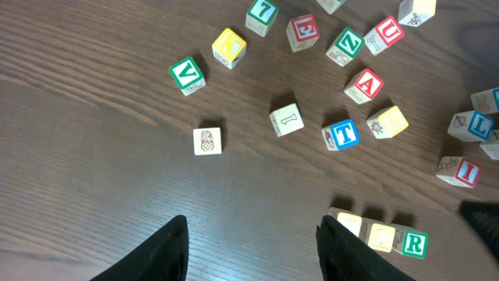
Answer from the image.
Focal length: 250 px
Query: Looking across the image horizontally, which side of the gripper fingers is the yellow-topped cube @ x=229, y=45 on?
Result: left
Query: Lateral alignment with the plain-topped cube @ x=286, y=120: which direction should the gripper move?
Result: right
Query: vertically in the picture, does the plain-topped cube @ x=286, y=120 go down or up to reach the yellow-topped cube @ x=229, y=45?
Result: up
